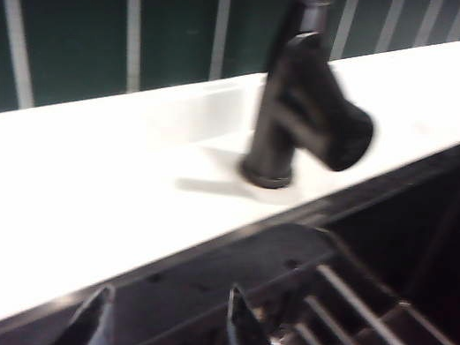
* **fingertip approach offset of the faucet at (323, 123):** 14.2 centimeters
* **the faucet at (323, 123) horizontal offset from tool tip:** 7.3 centimeters to the right
